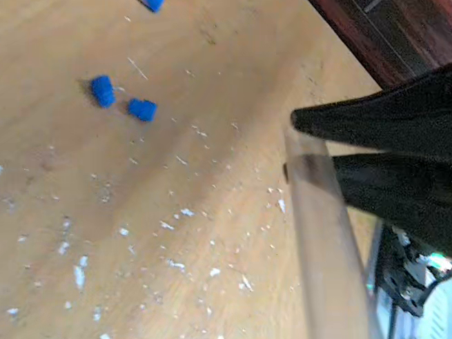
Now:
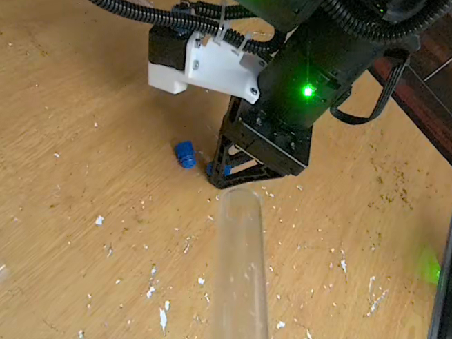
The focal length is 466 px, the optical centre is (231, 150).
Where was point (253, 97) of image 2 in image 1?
moved
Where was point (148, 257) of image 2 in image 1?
[59, 208]
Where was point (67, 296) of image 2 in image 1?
out of view
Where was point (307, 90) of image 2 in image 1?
moved
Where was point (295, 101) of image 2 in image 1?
moved
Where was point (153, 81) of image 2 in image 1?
moved
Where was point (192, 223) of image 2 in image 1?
[112, 167]
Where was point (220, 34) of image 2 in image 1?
moved
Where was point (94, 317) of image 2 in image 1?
out of view
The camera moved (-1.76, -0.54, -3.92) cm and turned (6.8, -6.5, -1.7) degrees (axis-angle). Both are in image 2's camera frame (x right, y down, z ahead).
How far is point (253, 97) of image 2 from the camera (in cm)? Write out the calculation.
Match in image 1: it moved, so can't triangulate
Depth by eye ~ 35.4 cm
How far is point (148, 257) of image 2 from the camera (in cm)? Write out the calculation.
Match in image 1: (59, 208)
Lens distortion: small, but non-square pixels can throw off triangulation
Depth by eye ~ 35.4 cm
